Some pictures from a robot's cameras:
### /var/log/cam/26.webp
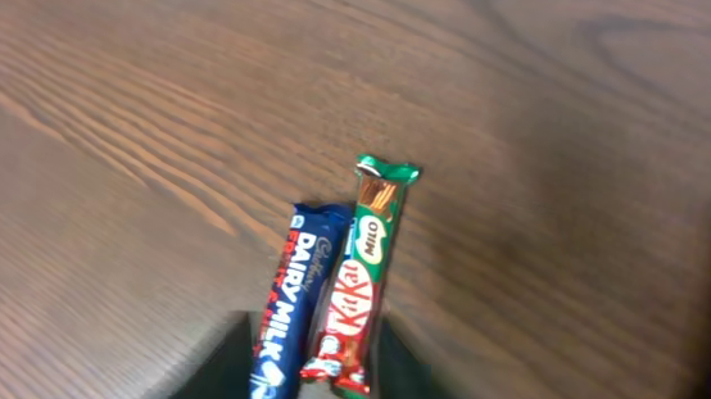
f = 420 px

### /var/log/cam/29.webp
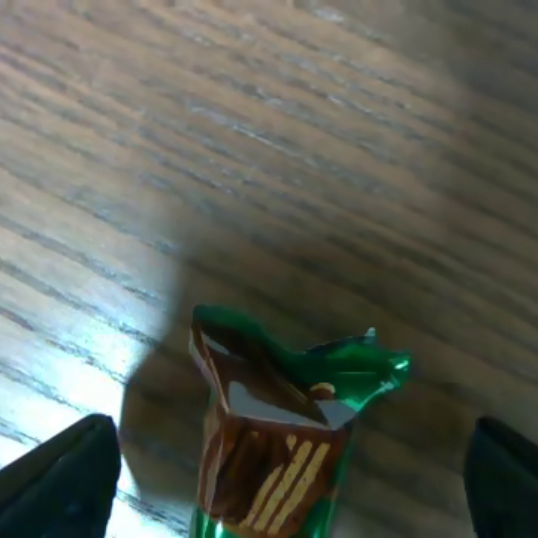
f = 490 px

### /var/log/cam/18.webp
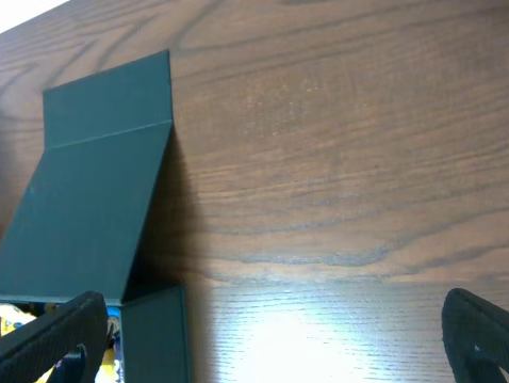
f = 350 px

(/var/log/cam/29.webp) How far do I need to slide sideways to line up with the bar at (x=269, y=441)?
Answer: Left 2 millimetres.
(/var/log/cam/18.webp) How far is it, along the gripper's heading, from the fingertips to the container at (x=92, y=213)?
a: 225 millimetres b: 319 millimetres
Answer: a
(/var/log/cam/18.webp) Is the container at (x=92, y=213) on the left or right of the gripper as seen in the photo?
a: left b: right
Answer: a
